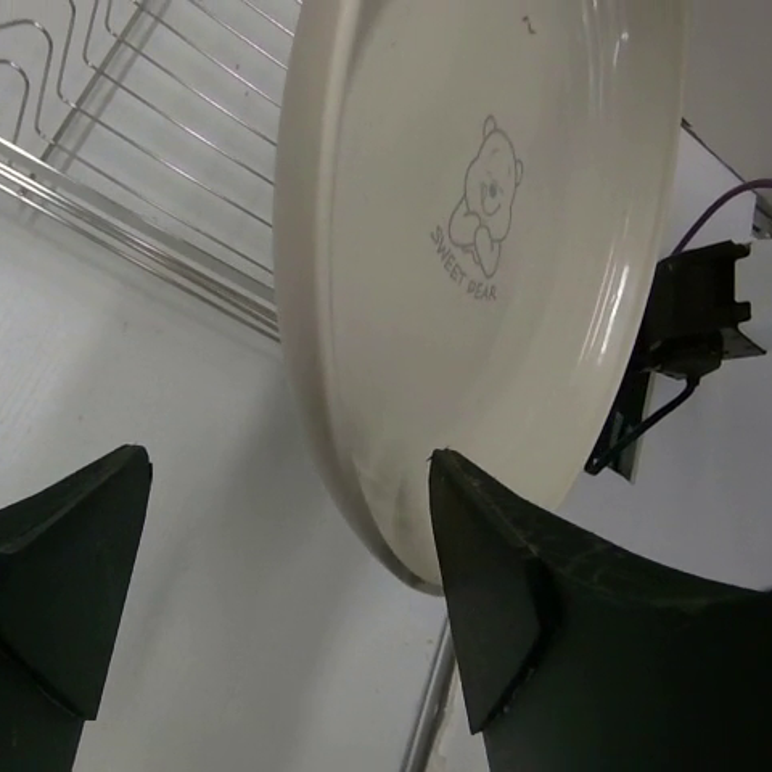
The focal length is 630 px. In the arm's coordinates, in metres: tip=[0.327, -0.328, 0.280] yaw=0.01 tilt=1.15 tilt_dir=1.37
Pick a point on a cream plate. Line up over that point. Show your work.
Cream plate: at (478, 148)
Spot straight below the gripper: (285, 463)
Error right in the picture ≈ 0.046 m
Error up in the picture ≈ 0.084 m
Picture right, in the arm's axes = (cos(yaw), sin(yaw)) = (cos(0.01), sin(0.01)) = (1.000, 0.010)
Picture up, in the arm's axes = (-sin(yaw), cos(yaw)) = (-0.010, 1.000)
Move = error right · picture right + error up · picture up = 0.046 · (1.000, 0.010) + 0.084 · (-0.010, 1.000) = (0.045, 0.084) m
New position = tip + move = (0.327, -0.328) + (0.045, 0.084) = (0.372, -0.244) m
Distance to move = √(0.045² + 0.084²) = 0.095 m
Lined up already (within 0.02 m)? 0.095 ≥ 0.02, so no
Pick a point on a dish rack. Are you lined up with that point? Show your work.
Dish rack: at (121, 116)
Spot straight below the gripper: (285, 463)
Error right in the picture ≈ -0.018 m
Error up in the picture ≈ 0.257 m
Picture right, in the arm's axes = (cos(yaw), sin(yaw)) = (cos(0.01), sin(0.01)) = (1.000, 0.010)
Picture up, in the arm's axes = (-sin(yaw), cos(yaw)) = (-0.010, 1.000)
Move = error right · picture right + error up · picture up = -0.018 · (1.000, 0.010) + 0.257 · (-0.010, 1.000) = (-0.021, 0.257) m
New position = tip + move = (0.327, -0.328) + (-0.021, 0.257) = (0.306, -0.071) m
Distance to move = √((-0.021)² + 0.257²) = 0.258 m
Lined up (within 0.02 m)? 0.258 ≥ 0.02, so no
